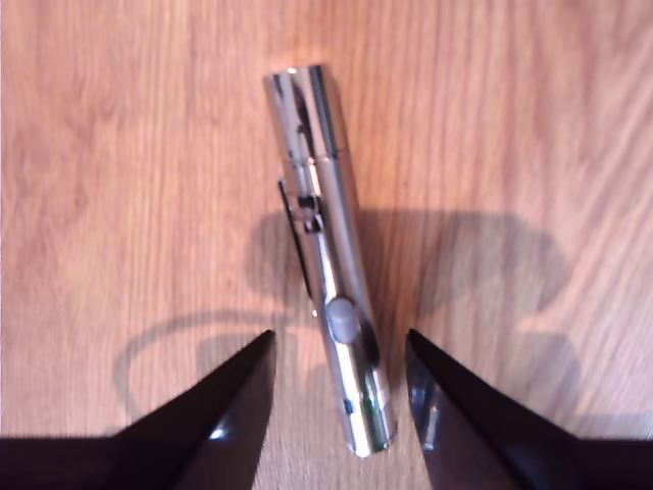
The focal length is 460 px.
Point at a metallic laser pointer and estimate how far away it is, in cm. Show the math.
Location: (327, 256)
Endpoints: (297, 67), (362, 457)
Size in the image = √((362 - 297)² + (457 - 67)²) = 395 px
Real size ≈ 10.9 cm
Depth = focal length · real size / size in the image = 460 · 10.9 / 395 = 12.7 cm
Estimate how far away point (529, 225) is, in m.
0.14
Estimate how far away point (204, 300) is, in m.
0.14
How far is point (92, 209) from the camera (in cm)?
12.9
